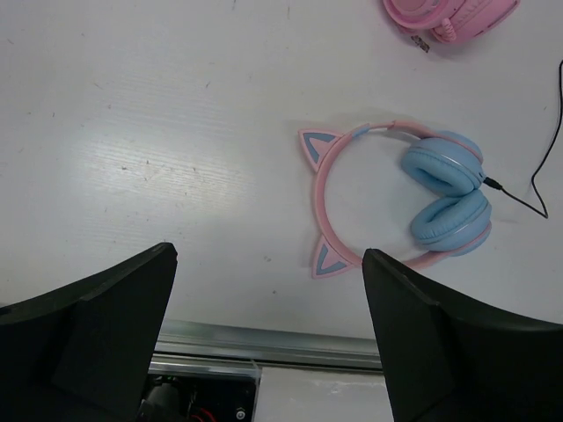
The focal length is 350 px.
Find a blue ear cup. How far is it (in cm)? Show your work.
Location: (441, 164)
Opposite edges: (412, 146), (477, 187)
Span in the image = sqrt((477 - 412)^2 + (187 - 146)^2) = 77 px
True span ≈ 8.4 cm
Distance from the camera = focal length * true span / span in the image = 350 * 8.4 / 77 = 38.2 cm
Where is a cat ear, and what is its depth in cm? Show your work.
Location: (315, 141)
Opposite edges: (299, 131), (327, 152)
Span in the image = sqrt((327 - 299)^2 + (152 - 131)^2) = 35 px
True span ≈ 4.1 cm
Distance from the camera = focal length * true span / span in the image = 350 * 4.1 / 35 = 41.0 cm
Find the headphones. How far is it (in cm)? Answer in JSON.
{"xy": [456, 21], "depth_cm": 37.8}
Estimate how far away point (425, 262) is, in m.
0.44
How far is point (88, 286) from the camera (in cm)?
9.4
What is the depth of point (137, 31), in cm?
37.9
